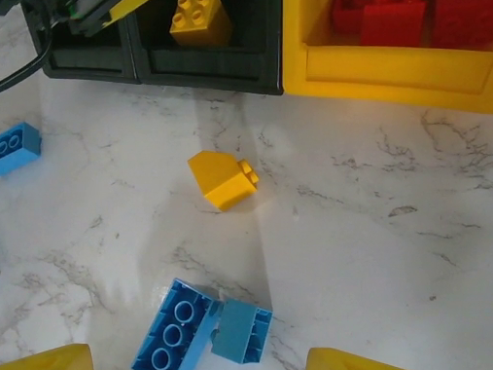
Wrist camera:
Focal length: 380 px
### Against the blue lego @ x=15, y=147 as a reference, what is the depth of the blue brick @ x=239, y=337 relative to the camera? Answer farther or closer.
Closer.

### Which lateral direction increases the gripper's distance from the blue lego @ x=15, y=147?
Right.

### Moving the blue brick @ x=239, y=337 toward the yellow bin @ x=326, y=64: up or down, as seen in the picture?
Up.

### With the blue lego @ x=15, y=147 as the goal, is the required motion of the yellow lego @ x=200, y=20 to the left or to the right in the image?
Left.

### Assuming the gripper stays put, which way should the blue brick @ x=239, y=337 be moved to align with it? Answer left or right.
Left.

### Where is the yellow bin @ x=326, y=64 relative to the blue lego @ x=15, y=147 in the image, left or right?
Right.

### Down or up in the picture: which way must the blue lego @ x=15, y=147 go to end up at the yellow bin @ x=326, y=64?
Up.

